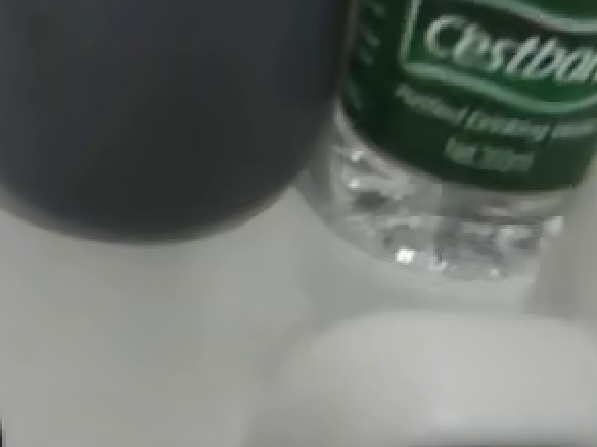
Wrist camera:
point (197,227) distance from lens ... 8.5 in.
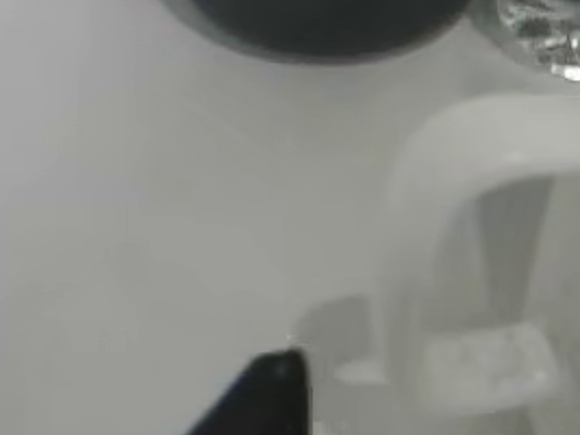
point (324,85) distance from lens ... 10.4 in.
